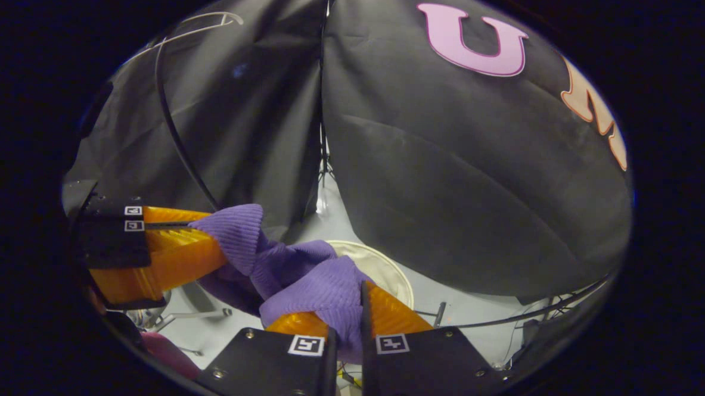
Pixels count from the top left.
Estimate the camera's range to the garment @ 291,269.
Approximately 0.141 metres.
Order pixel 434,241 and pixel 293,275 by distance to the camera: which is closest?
Pixel 293,275.
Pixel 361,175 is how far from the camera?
Approximately 0.602 metres.
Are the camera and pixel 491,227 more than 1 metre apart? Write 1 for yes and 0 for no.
0
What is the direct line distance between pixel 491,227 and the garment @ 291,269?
Approximately 0.526 metres.
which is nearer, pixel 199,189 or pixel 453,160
Pixel 453,160.
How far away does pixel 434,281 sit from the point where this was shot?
Approximately 0.612 metres.
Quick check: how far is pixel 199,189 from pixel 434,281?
Approximately 1.063 metres.
